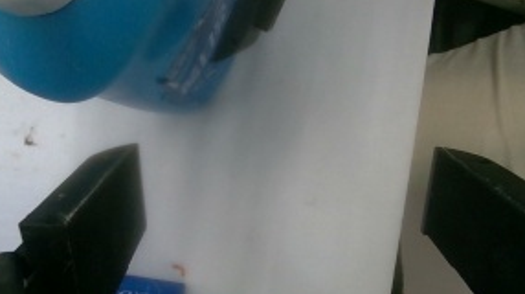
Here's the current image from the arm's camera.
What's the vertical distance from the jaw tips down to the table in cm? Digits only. 15.0
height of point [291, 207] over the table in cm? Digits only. 0.0
